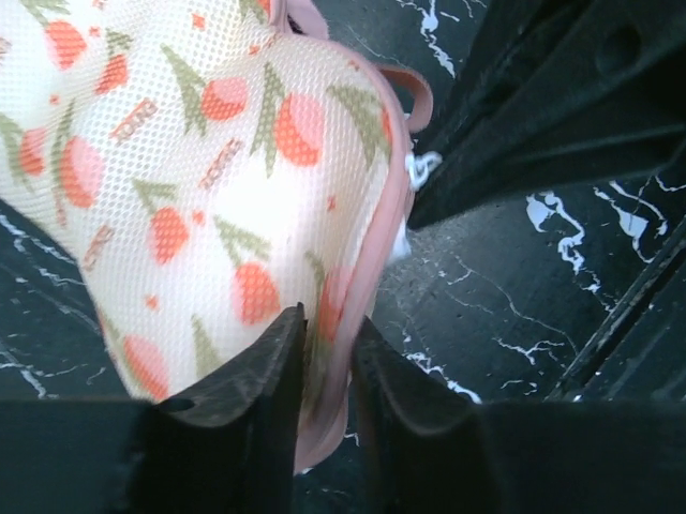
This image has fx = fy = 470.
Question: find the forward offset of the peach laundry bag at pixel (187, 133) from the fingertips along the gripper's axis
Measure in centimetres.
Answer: 7.3 centimetres

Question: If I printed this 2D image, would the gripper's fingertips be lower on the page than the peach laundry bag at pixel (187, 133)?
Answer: yes

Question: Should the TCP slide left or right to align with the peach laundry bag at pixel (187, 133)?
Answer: left

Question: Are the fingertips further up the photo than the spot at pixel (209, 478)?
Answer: yes

